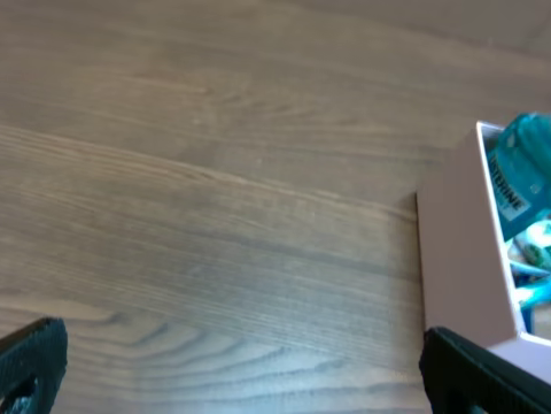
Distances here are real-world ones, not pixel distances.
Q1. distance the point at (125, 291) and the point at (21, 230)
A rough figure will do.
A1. 11 cm

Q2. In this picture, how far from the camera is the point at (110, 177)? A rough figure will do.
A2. It's about 35 cm away.

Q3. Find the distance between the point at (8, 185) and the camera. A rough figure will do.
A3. The point at (8, 185) sits about 32 cm away.

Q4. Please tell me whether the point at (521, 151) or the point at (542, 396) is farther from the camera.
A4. The point at (521, 151) is further away.

